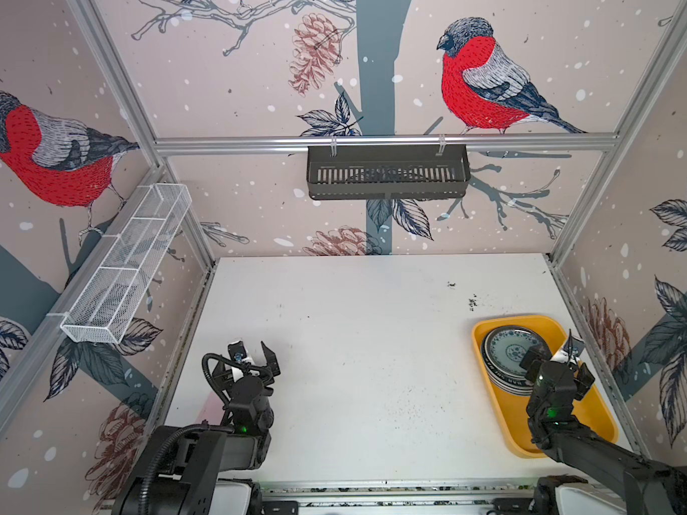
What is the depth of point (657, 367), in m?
0.830
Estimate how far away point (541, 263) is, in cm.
122.3
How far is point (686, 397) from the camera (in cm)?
75.8
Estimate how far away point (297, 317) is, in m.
1.083
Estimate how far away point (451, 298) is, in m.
1.125
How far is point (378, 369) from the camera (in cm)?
97.2
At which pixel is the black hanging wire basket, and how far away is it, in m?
(335, 172), 0.955 m
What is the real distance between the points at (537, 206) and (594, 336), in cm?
42.2
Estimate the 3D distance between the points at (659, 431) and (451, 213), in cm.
75.8
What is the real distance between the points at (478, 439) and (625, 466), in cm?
39.5
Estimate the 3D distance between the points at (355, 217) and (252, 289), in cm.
39.8
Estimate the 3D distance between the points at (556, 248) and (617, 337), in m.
0.372
